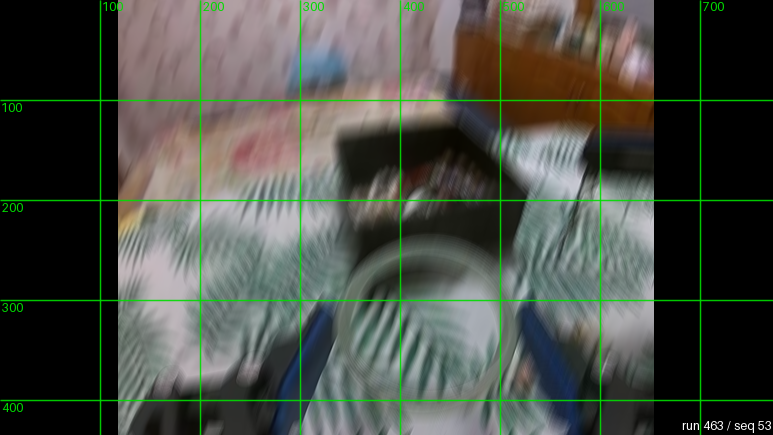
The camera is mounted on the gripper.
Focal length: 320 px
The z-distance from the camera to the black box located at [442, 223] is 0.211 meters.
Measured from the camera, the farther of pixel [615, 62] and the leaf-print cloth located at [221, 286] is pixel [615, 62].
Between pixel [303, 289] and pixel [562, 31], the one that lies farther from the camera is pixel [562, 31].
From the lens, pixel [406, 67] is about 1.997 meters away.
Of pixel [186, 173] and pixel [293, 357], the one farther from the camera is pixel [186, 173].
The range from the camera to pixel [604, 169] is 0.121 meters.
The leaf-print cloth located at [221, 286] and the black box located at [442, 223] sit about 0.181 meters from each other.
